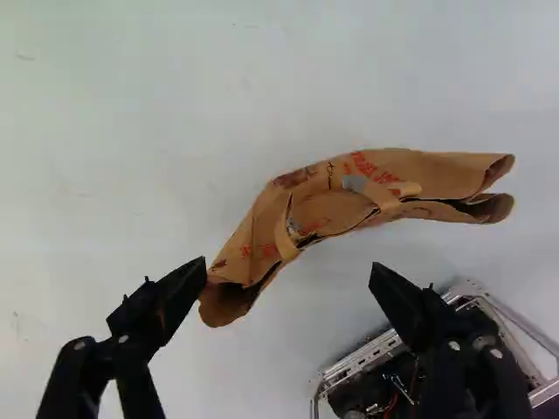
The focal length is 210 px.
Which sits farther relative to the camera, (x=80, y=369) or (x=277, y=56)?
(x=277, y=56)

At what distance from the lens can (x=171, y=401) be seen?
801 mm

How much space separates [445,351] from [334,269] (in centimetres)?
50.0

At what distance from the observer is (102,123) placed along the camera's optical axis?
0.53m

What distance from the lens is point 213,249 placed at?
1.986 ft

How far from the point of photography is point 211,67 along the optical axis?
0.48 meters

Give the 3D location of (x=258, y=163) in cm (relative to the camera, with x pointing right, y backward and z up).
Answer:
(-7.2, -52.8, 14.0)

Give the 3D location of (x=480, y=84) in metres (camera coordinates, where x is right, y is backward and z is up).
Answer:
(0.425, -0.440, 0.295)

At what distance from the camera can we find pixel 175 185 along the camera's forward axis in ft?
1.84

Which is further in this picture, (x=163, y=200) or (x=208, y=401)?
(x=208, y=401)

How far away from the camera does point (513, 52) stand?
41.8cm

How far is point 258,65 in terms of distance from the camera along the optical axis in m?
0.47

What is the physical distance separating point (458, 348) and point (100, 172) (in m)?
0.79

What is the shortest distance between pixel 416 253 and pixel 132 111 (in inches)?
32.32

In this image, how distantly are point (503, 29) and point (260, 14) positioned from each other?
0.52 m

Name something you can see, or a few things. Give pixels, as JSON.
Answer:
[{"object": "bag", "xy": [262, 229]}]

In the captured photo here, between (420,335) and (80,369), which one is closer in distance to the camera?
(80,369)

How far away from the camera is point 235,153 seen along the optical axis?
52.5cm
